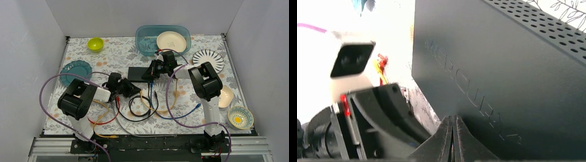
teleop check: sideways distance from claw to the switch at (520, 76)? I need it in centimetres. 2.9 centimeters to the right
